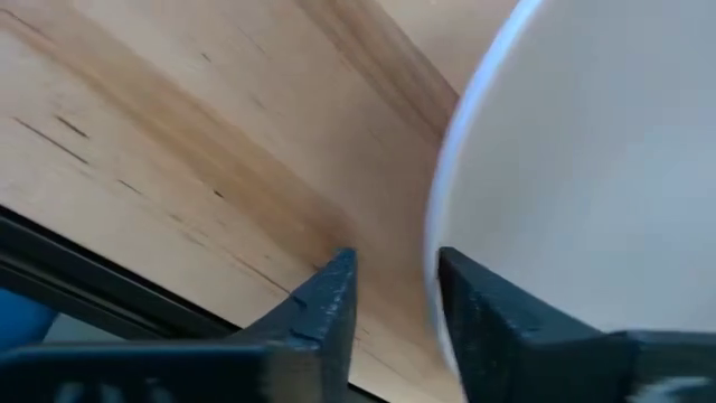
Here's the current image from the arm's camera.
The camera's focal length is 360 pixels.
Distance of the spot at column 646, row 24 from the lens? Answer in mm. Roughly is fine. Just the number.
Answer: 87
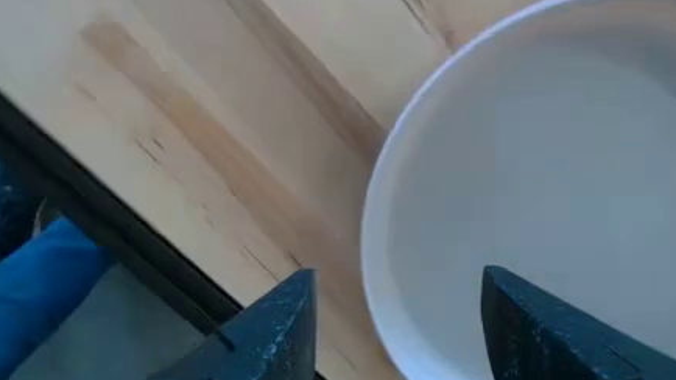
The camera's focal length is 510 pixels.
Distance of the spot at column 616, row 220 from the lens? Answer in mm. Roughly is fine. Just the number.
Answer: 208
